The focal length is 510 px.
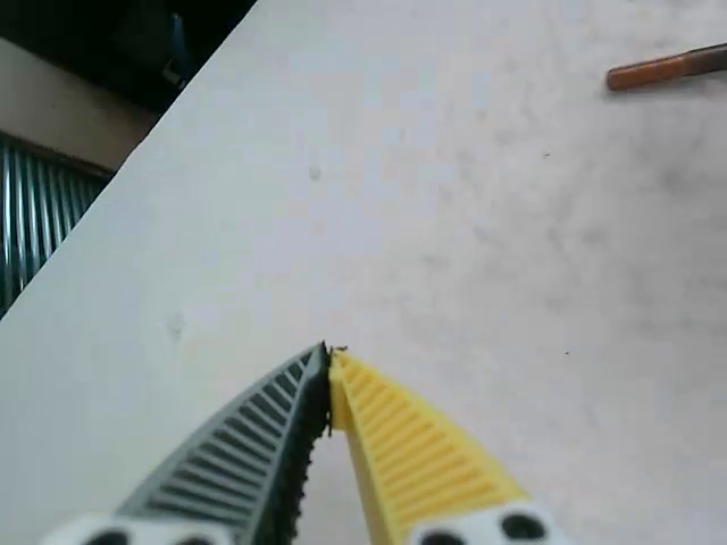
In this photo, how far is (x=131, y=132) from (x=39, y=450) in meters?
1.01

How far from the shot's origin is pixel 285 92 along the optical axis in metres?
0.37

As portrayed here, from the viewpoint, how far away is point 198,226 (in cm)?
37.6

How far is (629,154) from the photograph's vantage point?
8.19 inches

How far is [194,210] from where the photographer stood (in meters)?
0.39

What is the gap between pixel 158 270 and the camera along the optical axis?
387 mm

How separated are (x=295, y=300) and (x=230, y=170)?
137 millimetres

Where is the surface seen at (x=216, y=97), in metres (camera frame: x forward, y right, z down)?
(0.425, -0.122, -0.147)

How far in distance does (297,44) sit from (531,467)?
32.6cm

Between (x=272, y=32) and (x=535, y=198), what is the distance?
282 mm

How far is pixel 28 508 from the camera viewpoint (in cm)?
38.3

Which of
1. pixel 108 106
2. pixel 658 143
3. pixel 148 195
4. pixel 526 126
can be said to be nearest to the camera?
pixel 658 143

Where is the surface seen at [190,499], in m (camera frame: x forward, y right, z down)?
(0.081, -0.028, 0.035)

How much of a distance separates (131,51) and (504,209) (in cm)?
142.5

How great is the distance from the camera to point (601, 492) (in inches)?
6.86

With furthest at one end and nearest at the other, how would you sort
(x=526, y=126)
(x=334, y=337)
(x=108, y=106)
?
(x=108, y=106) > (x=334, y=337) > (x=526, y=126)

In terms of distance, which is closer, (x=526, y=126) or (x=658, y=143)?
(x=658, y=143)

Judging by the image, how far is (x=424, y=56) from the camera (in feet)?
0.97

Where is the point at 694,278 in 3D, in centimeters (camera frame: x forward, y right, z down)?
(18.0, 11.5, 0.1)

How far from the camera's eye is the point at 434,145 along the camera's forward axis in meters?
0.27

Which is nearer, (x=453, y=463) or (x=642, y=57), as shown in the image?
(x=453, y=463)

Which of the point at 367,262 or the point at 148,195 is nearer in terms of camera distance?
the point at 367,262

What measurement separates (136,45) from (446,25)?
4.334ft
